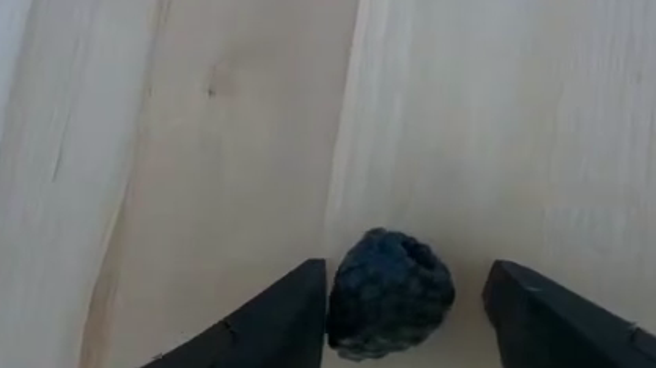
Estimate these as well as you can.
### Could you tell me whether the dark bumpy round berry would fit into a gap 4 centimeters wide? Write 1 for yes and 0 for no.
1

